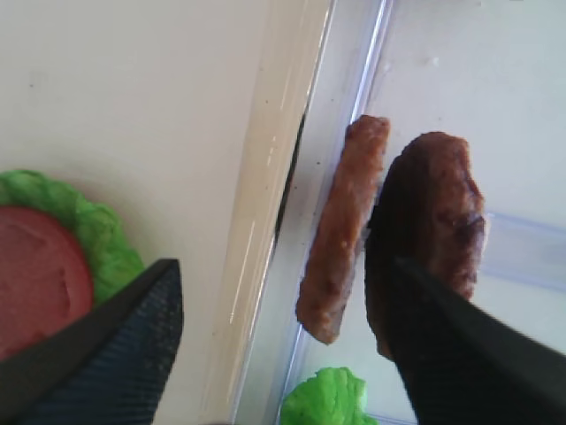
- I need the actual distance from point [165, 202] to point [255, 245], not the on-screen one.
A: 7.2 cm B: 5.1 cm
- B
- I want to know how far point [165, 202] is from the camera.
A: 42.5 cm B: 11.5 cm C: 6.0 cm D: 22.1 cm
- D
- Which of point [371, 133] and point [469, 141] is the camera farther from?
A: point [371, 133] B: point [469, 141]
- B
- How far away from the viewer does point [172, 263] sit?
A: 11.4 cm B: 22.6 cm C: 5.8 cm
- A
